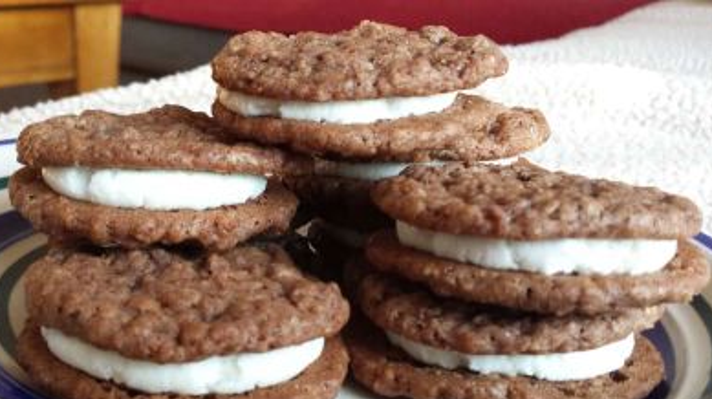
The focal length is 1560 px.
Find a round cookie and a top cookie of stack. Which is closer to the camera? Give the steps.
Round cookie: at (542, 286), depth ≈ 30.9 cm
Top cookie of stack: at (366, 107), depth ≈ 34.7 cm
Compare the depths: 30.9 < 34.7
Closer to the camera: round cookie
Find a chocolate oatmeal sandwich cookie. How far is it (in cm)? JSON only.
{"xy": [539, 240], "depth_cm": 30.8}
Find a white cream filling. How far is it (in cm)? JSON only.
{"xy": [187, 372], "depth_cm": 30.1}
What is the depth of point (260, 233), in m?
0.348
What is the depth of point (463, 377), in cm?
32.5
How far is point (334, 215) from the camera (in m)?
0.384
